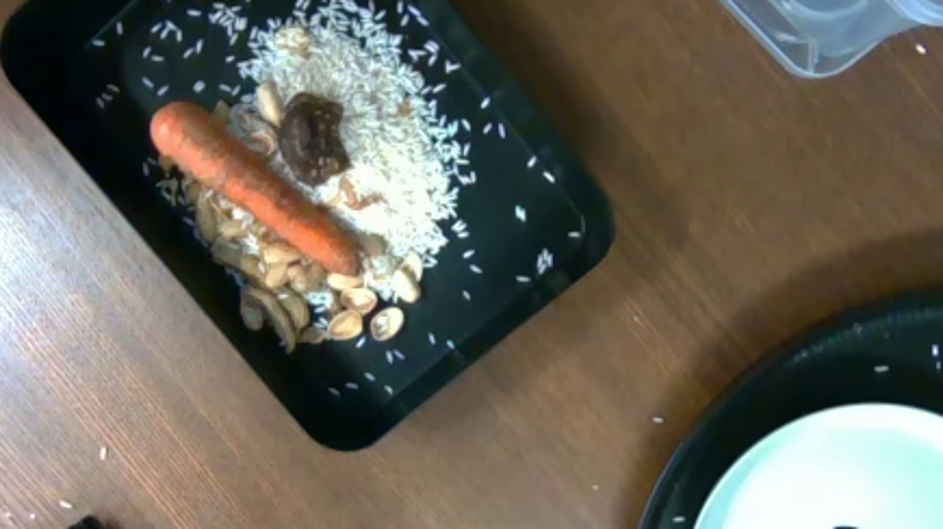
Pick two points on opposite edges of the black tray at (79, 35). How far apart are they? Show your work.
Real span ≈ 19.4 cm
Edges: (162, 257), (453, 11)
Apparent span = √((453 - 162)² + (257 - 11)²) = 381 px
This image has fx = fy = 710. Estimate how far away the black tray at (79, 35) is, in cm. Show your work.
Distance from the camera = focal length × real span / apparent span = 710 × 19.4 / 381 = 36.2 cm
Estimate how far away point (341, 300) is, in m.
0.375
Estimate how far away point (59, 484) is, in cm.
39.7
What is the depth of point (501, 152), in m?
0.368
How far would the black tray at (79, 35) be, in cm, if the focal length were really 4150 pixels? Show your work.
Distance from the camera = focal length × real span / apparent span = 4150 × 19.4 / 381 = 211.3 cm
